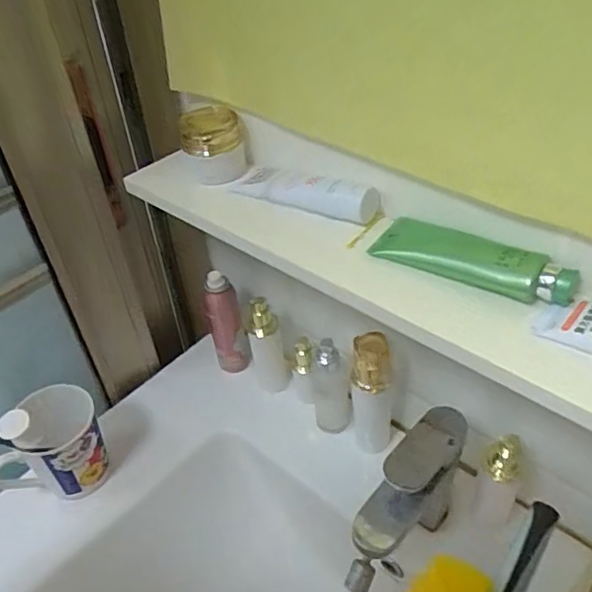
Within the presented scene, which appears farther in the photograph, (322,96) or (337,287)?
(322,96)

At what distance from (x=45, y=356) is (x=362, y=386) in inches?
14.79

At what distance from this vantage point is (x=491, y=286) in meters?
0.416

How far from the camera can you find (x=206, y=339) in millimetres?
825

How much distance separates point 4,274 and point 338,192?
370mm

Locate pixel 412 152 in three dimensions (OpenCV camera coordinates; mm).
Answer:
(146, -180, 688)

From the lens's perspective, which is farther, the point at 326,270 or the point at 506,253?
the point at 326,270

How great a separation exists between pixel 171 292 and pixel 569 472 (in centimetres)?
52.6

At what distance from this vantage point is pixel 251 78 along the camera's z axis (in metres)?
0.520

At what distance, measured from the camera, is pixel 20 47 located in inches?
19.16

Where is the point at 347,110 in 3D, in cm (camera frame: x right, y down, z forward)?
(5.5, -19.9, 59.0)

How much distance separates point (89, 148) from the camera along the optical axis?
59.0 centimetres

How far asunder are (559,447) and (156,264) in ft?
1.714

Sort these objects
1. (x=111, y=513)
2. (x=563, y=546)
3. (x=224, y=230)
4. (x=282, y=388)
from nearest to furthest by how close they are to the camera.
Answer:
(x=224, y=230), (x=563, y=546), (x=111, y=513), (x=282, y=388)

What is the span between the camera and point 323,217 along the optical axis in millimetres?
501

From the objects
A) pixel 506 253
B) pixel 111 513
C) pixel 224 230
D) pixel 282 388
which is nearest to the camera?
pixel 506 253

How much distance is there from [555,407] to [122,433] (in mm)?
557

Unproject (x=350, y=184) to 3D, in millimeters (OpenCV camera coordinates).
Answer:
(48, -99, 490)

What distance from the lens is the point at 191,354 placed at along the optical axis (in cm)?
81.5

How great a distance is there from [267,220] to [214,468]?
0.359 metres

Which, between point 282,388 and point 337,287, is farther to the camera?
point 282,388

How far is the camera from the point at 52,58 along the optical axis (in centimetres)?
49.6

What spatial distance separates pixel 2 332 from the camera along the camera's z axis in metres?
0.622
